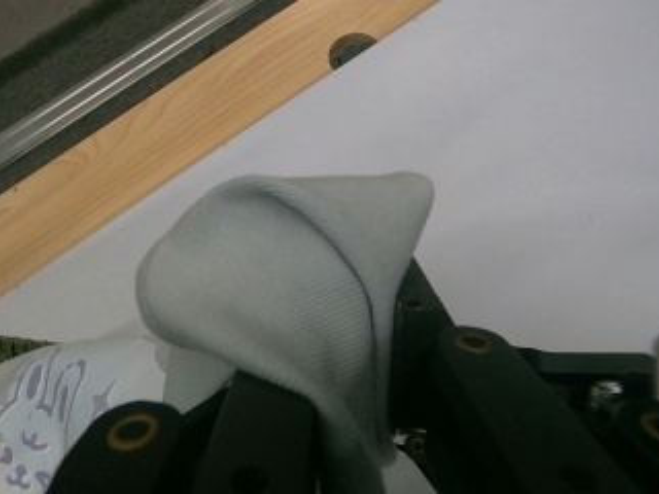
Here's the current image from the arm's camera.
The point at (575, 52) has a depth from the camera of 37.6 centimeters.
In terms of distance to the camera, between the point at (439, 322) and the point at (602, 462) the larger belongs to the point at (439, 322).
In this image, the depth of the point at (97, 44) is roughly 112.2 centimeters.
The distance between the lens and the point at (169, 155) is 38.5 centimeters.
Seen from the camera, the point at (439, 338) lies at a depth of 7.6 centimeters.
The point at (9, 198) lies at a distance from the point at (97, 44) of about 94.4 centimeters.
